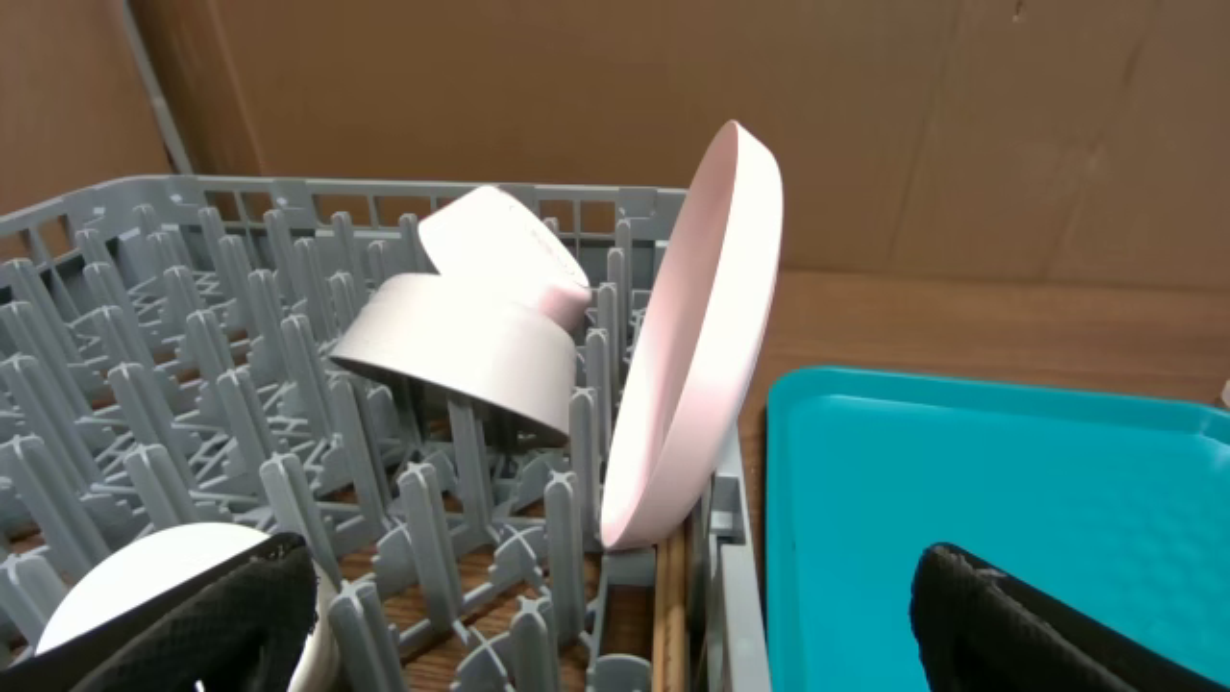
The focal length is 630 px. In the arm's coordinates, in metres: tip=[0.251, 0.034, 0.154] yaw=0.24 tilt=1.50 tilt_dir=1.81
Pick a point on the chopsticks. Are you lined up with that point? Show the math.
Chopsticks: pixel (667, 616)
Going straight down, the gripper lands: below the image
Offset right in the image ≈ 0.022 m
Offset up in the image ≈ 0.087 m
Image right, in the arm's axes = (cos(yaw), sin(yaw)) = (cos(0.24), sin(0.24)) = (0.971, 0.238)
Image up, in the arm's axes = (-sin(yaw), cos(yaw)) = (-0.238, 0.971)
Move = offset right * image right + offset up * image up = 0.022 * (0.971, 0.238) + 0.087 * (-0.238, 0.971) = (0.001, 0.090) m
Goal = tip + move = (0.251, 0.034) + (0.001, 0.090) = (0.252, 0.124) m
Length of the move = sqrt(0.001^2 + 0.090^2) = 0.090 m
Lined up (within 0.02 m)? 0.090 >= 0.02, so no
